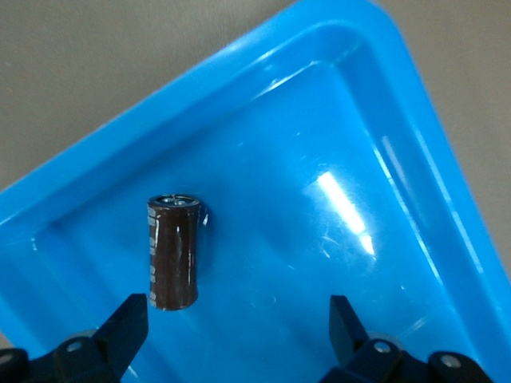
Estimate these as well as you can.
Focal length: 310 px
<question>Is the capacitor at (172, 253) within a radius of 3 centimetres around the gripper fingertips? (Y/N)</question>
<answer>N.</answer>
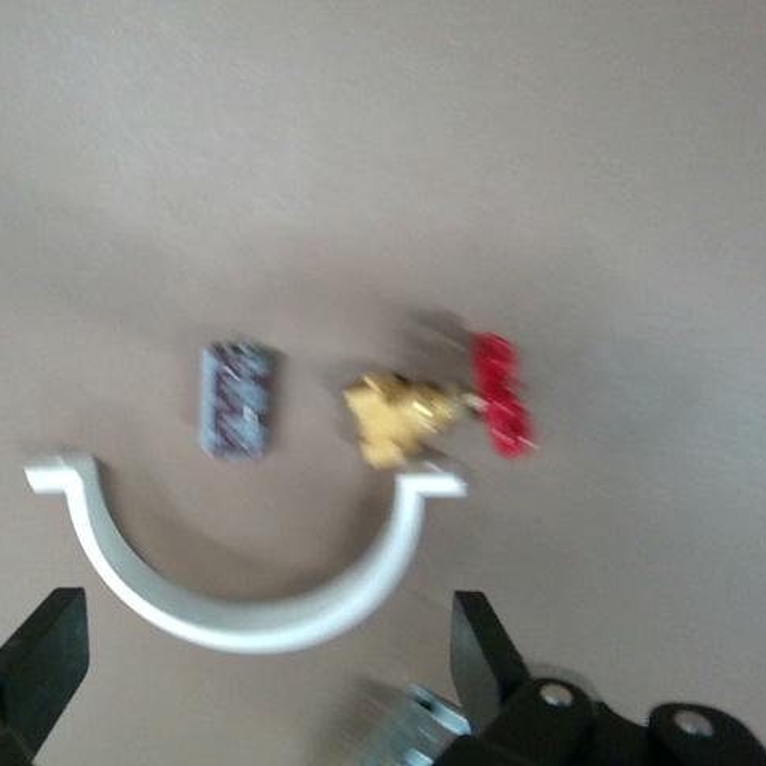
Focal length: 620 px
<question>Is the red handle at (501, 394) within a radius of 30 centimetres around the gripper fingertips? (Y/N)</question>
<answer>Y.</answer>
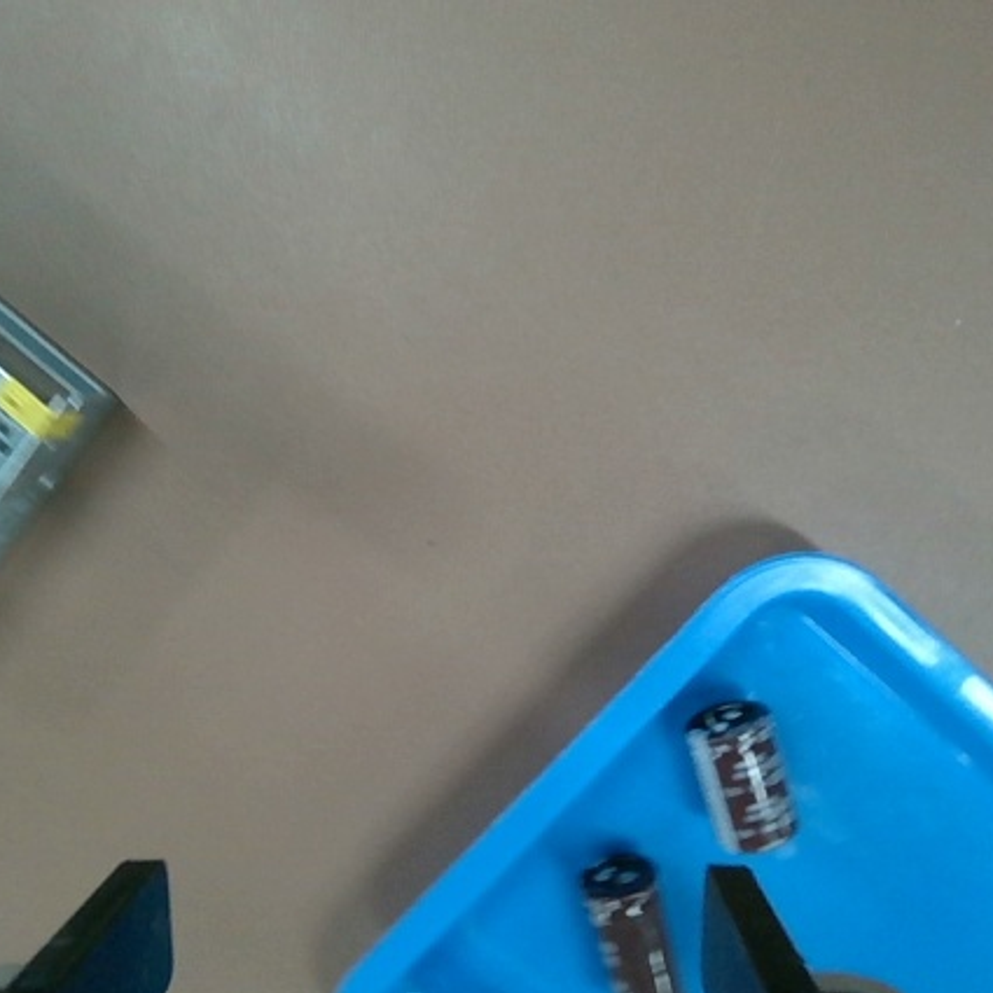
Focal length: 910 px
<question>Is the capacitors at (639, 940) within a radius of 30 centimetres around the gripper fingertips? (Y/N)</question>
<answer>Y.</answer>
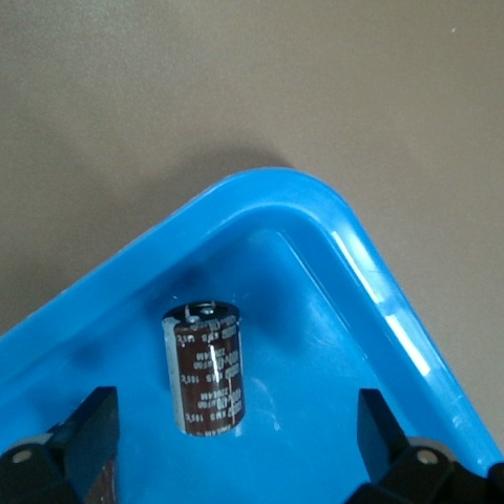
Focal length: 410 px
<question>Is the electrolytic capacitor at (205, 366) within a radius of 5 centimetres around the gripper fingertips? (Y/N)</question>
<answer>Y.</answer>
